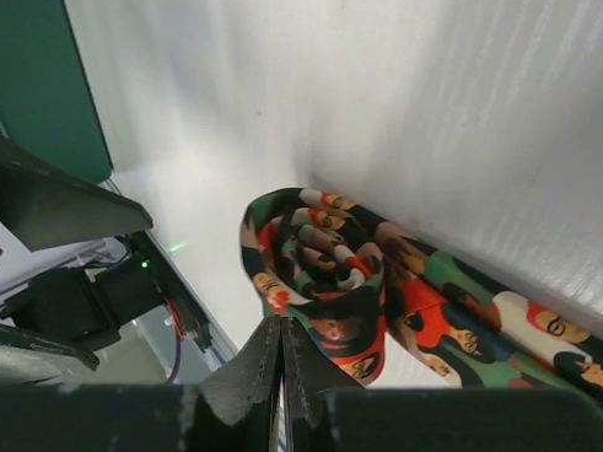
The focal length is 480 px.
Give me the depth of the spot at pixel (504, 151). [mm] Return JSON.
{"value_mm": 120}
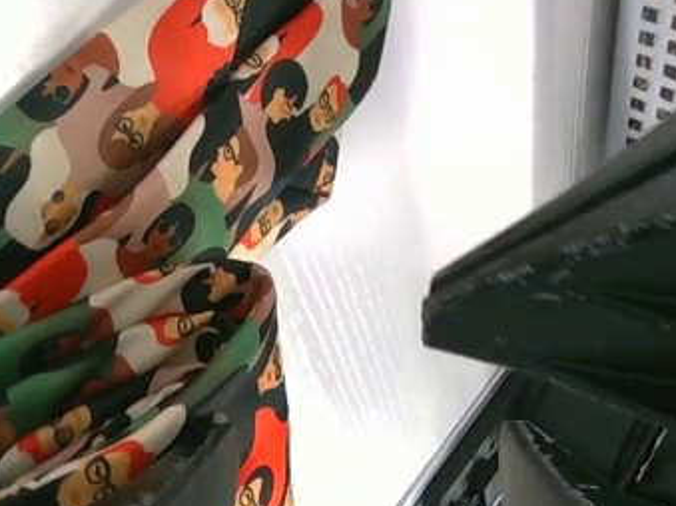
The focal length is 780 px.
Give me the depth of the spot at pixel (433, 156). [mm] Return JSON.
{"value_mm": 274}
